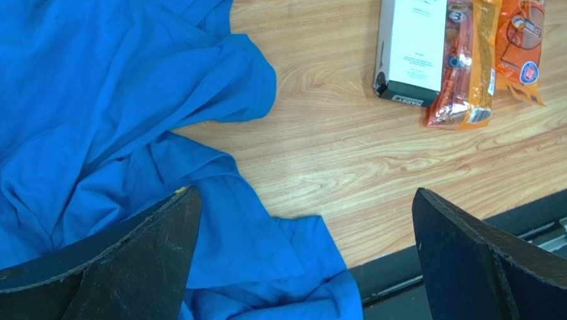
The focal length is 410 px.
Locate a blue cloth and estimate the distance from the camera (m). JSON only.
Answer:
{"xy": [68, 102], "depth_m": 0.305}

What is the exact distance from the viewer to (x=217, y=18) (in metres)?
0.353

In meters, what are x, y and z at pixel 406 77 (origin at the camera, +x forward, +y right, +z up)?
(0.365, 0.111, 0.075)

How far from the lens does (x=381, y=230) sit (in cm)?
39.0

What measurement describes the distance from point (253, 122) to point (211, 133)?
0.123 ft

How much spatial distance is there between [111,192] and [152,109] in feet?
0.218

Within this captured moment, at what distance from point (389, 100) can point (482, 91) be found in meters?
0.090

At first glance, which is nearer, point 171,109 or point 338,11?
point 171,109

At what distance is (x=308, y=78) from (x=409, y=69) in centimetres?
9.3

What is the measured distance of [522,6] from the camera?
419 millimetres

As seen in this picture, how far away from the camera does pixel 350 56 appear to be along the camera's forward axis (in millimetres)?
390

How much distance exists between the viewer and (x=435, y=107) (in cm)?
39.4

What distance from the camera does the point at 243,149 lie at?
360 millimetres

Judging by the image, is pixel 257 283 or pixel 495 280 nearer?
pixel 495 280

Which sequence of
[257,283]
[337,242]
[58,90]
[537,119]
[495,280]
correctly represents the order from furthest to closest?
1. [537,119]
2. [337,242]
3. [257,283]
4. [58,90]
5. [495,280]

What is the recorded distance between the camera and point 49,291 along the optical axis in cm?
6.5

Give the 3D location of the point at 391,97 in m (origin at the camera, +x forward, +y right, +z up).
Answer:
(0.379, 0.101, 0.058)

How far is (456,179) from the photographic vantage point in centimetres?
41.5
